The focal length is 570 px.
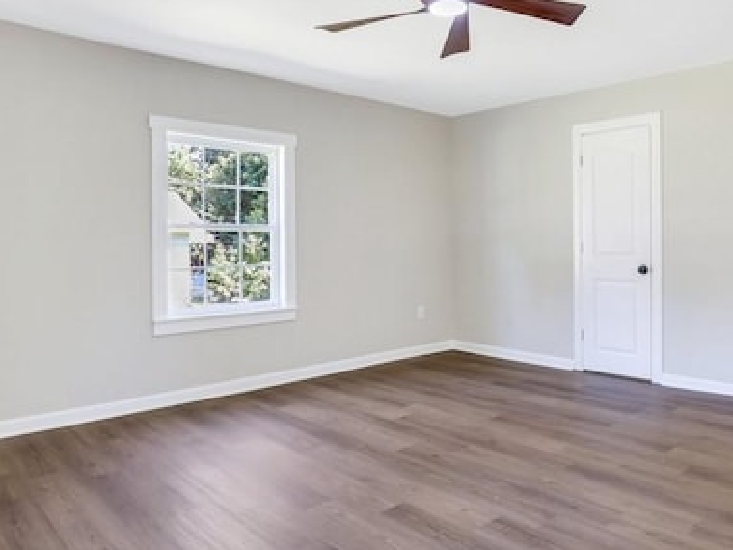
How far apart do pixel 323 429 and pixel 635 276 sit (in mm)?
2796

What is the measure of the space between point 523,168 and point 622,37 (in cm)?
200

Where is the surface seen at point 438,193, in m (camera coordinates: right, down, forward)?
(0.80, -0.88, 6.10)

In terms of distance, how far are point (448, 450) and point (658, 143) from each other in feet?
9.72

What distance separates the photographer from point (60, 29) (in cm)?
393

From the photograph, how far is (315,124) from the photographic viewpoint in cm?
513

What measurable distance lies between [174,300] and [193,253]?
1.22ft

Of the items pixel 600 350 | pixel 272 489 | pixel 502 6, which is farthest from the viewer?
pixel 600 350

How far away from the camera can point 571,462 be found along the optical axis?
118 inches

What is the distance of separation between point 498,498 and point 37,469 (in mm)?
2407

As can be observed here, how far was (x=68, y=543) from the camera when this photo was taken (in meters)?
2.55

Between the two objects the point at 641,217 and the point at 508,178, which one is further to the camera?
the point at 508,178

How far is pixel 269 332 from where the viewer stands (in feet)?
16.4

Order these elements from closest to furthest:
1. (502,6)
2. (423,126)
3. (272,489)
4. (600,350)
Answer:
(502,6) < (272,489) < (600,350) < (423,126)

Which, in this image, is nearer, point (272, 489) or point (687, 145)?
point (272, 489)

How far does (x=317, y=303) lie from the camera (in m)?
5.25

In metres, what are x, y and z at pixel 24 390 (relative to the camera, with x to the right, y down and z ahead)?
(-2.08, 0.70, 4.01)

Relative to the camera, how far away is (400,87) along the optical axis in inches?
196

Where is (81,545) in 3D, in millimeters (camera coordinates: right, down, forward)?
(-1083, 1049, 2523)

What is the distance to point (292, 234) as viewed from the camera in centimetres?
504

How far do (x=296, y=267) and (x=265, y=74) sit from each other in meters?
1.61

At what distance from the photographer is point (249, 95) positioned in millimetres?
4764

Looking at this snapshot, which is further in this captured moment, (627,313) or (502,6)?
(627,313)
